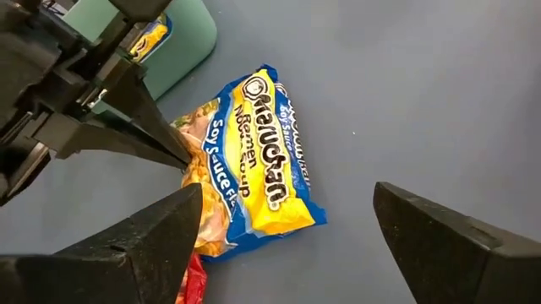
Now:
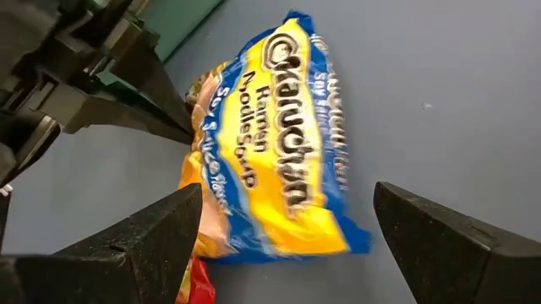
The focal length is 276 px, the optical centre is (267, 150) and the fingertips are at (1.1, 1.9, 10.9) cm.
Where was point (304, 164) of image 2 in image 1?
[281, 169]
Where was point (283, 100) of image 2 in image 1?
[261, 126]
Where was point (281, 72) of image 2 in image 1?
[259, 107]
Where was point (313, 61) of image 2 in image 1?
[278, 99]
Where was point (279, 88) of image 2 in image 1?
[258, 118]
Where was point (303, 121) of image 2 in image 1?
[277, 139]
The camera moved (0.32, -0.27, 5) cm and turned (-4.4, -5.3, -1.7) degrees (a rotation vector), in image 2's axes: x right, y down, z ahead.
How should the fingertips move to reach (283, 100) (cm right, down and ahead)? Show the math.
Match in image 1: (261, 126)
Lens distortion: small
Without the rotation = (261, 126) rotated by (4.4, 5.3, 1.7) degrees = (288, 105)
Parallax in x = 288 - 283 = 5 px, too small to triangulate
Depth by eye ≈ 13.0 cm
Right of the camera = (x - centre x) * depth / focal length = (283 - 267) * 13.0 / 276 = 0.8 cm
Down from the camera = (y - centre y) * depth / focal length = (100 - 150) * 13.0 / 276 = -2.4 cm
From the fingertips = (right, down, depth) - fingertips = (0.8, -2.4, 13.0) - (1.1, 1.9, 10.9) = (-0.3, -4.3, 2.1) cm
Would closing now pinch that exact spot? no
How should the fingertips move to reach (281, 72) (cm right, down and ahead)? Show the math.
Match in image 1: (259, 107)
Lens distortion: small, but the shift is too small to rely on once the turn is undone
Depth by eye ≈ 13.6 cm
Right of the camera = (x - centre x) * depth / focal length = (281 - 267) * 13.6 / 276 = 0.7 cm
Down from the camera = (y - centre y) * depth / focal length = (72 - 150) * 13.6 / 276 = -3.8 cm
From the fingertips = (right, down, depth) - fingertips = (0.7, -3.8, 13.6) - (1.1, 1.9, 10.9) = (-0.4, -5.7, 2.7) cm
Would closing now pinch that exact spot? no
